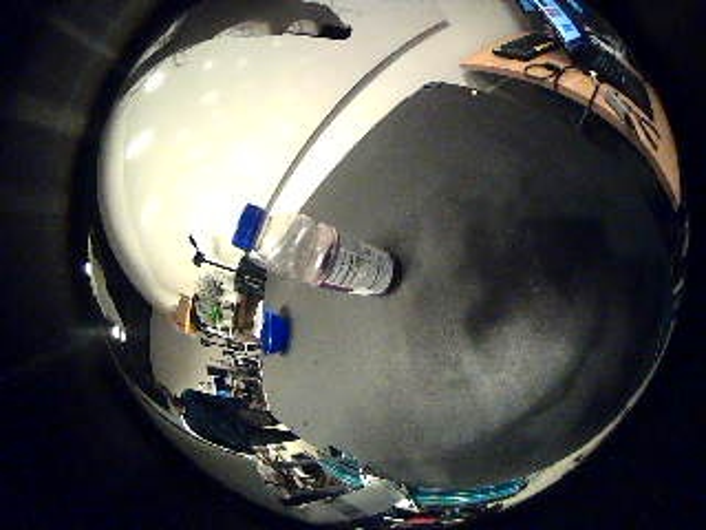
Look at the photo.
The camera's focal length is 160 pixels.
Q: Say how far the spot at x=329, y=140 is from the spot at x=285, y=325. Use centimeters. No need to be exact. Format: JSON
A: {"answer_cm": 68}
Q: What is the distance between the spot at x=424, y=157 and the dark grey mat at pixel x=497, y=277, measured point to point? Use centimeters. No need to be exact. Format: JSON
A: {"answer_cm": 24}
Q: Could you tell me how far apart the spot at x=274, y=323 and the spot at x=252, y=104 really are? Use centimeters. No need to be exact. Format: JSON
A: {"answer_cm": 75}
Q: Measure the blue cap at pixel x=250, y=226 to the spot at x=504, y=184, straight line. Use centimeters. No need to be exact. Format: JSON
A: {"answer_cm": 27}
